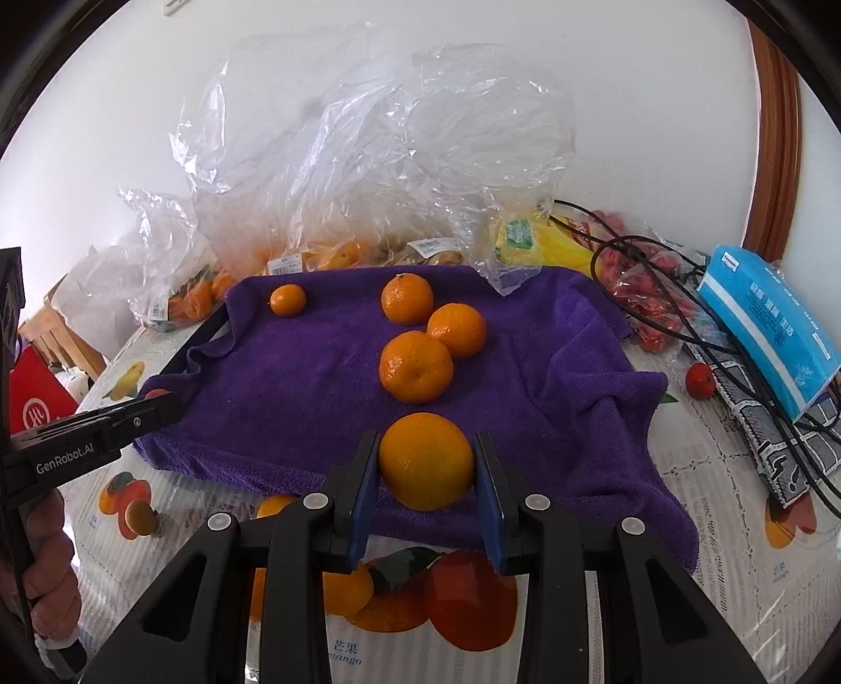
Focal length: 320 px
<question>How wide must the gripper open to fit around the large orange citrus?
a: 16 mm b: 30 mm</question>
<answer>b</answer>
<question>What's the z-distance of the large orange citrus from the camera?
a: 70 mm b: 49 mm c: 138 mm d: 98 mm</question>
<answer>d</answer>
